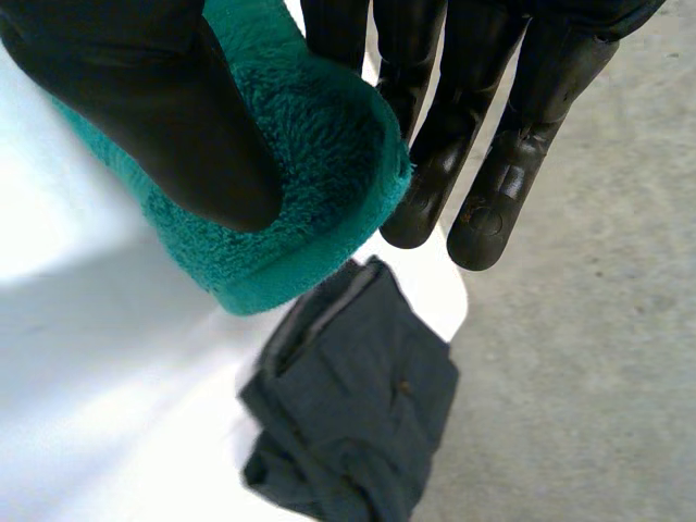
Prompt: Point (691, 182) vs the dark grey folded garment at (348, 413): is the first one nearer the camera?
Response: No.

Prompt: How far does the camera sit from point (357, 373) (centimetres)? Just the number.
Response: 36.1

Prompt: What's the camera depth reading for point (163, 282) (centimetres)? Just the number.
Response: 33.0

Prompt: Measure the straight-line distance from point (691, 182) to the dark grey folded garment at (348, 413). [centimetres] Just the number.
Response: 53.2

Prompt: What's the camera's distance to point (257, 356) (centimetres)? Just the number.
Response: 37.9

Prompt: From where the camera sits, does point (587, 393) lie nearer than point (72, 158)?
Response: No.

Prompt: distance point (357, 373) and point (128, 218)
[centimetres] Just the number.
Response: 21.9

